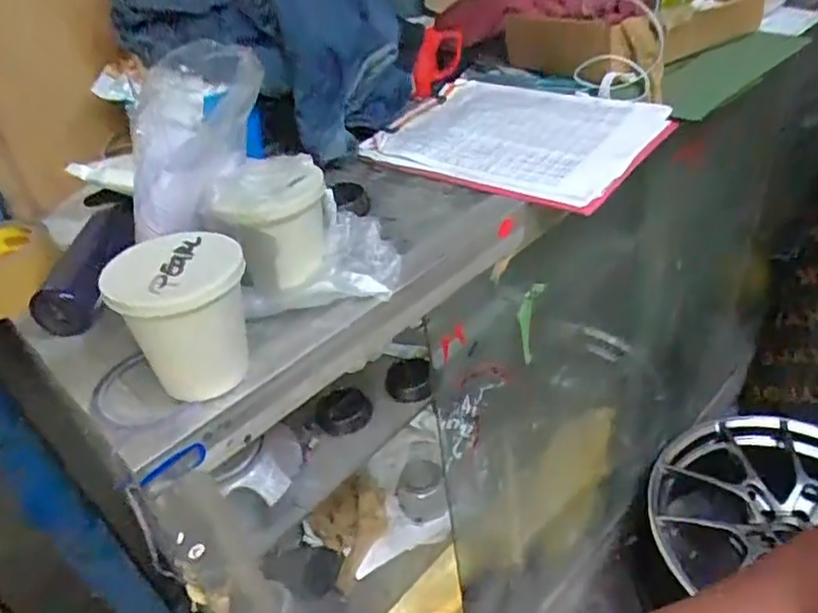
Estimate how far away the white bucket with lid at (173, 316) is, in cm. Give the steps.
Edges: (182, 232), (181, 401)
Actual span ≈ 11.9 cm
Apparent span = √((182 − 181)² + (401 − 232)²) = 169 px
Focal length ≈ 630 px
Depth = focal length × actual span / apparent span = 630 × 11.9 / 169 = 44.4 cm
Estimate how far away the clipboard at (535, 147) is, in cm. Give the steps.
Edges: (359, 153), (675, 125)
Actual span ≈ 36.1 cm
Apparent span = √((675 − 359)² + (153 − 125)²) = 317 px
Depth = focal length × actual span / apparent span = 630 × 36.1 / 317 = 71.7 cm
